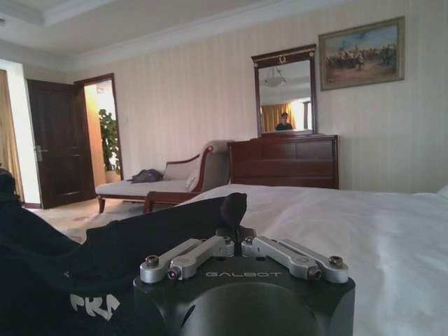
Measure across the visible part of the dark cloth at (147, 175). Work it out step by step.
Real size ≈ 45.7 cm
Edge pixels: (131, 177), (162, 174)
Apparent size = √((162 − 131)² + (177 − 174)²) = 31 px
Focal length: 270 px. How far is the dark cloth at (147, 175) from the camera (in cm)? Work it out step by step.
Depth = focal length × real size ÷ apparent size = 270 × 45.7 ÷ 31 = 398.0 cm
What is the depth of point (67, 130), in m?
4.551
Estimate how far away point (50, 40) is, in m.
3.868
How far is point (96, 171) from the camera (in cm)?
497.7
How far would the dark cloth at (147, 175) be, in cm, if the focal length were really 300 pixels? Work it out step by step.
Depth = focal length × real size ÷ apparent size = 300 × 45.7 ÷ 31 = 442.3 cm
